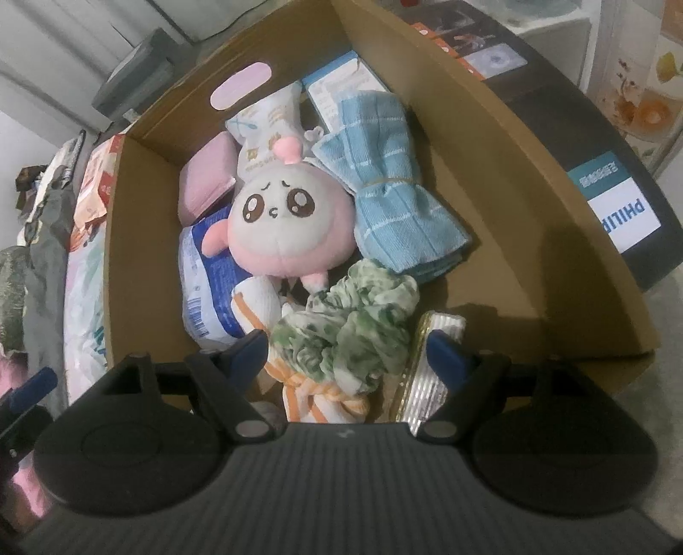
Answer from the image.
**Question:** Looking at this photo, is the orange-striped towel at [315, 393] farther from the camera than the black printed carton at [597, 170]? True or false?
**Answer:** false

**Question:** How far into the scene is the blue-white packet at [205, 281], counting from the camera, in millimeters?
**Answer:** Its depth is about 246 mm.

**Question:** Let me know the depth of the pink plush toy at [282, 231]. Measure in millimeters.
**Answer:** About 207 mm from the camera.

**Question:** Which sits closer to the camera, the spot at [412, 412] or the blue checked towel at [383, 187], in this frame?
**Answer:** The nearer one is the spot at [412, 412].

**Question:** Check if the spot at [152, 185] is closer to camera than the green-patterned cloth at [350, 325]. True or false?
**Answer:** false

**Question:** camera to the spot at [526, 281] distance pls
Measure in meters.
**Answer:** It's about 0.185 m away.

